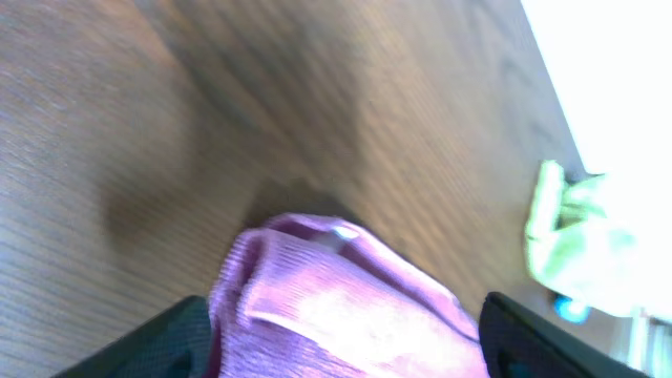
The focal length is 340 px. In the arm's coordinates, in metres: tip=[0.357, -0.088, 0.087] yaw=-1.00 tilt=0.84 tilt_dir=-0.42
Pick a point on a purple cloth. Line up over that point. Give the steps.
Purple cloth: pixel (328, 310)
Going straight down, the gripper lands at: (201, 252)
Gap right in the picture ≈ 0.057 m
Gap up in the picture ≈ -0.035 m
Picture right, in the arm's axes = (cos(yaw), sin(yaw)) = (cos(-1.00), sin(-1.00)) = (0.540, -0.841)
Picture up, in the arm's axes = (-sin(yaw), cos(yaw)) = (0.841, 0.540)
Move = gap right × picture right + gap up × picture up = 0.057 × (0.540, -0.841) + (-0.035) × (0.841, 0.540) = (0.001, -0.067) m
New position = tip + move = (0.357, -0.088) + (0.001, -0.067) = (0.358, -0.155) m
Length of the move = √(0.001² + (-0.067)²) = 0.067 m
Lined up to begin with (within 0.02 m)? 0.067 ≥ 0.02, so no
